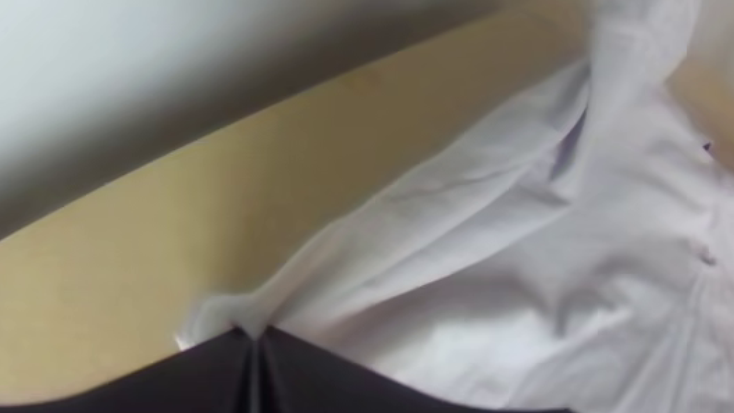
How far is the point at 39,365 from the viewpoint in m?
0.22

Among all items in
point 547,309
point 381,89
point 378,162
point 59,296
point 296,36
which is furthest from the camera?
point 296,36

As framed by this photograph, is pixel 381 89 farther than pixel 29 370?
Yes

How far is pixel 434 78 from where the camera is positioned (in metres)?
0.43

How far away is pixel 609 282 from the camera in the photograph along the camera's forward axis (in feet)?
1.09

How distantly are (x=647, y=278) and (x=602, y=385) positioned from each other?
0.11m

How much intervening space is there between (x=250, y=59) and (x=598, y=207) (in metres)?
0.45

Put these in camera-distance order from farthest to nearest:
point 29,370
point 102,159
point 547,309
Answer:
point 102,159 > point 547,309 > point 29,370

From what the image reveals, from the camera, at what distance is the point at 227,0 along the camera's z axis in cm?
50.3

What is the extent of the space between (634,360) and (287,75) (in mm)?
567

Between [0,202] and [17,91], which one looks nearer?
[17,91]

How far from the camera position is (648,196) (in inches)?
15.28

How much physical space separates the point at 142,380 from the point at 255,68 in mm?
601

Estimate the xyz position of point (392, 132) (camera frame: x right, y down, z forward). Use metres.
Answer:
(0.021, -0.058, 0.380)

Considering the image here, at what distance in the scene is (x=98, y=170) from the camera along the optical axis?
529 mm

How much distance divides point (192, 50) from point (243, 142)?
24.4 centimetres

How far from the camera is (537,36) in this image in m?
0.53

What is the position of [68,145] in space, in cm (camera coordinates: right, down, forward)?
(-33.9, -7.4, 47.2)

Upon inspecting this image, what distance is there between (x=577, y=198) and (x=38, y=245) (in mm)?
413

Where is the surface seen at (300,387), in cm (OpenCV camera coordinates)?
(-0.9, 2.6, 6.5)

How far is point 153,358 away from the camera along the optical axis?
240 millimetres

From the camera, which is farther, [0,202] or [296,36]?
[296,36]

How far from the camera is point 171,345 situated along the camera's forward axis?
0.808 ft
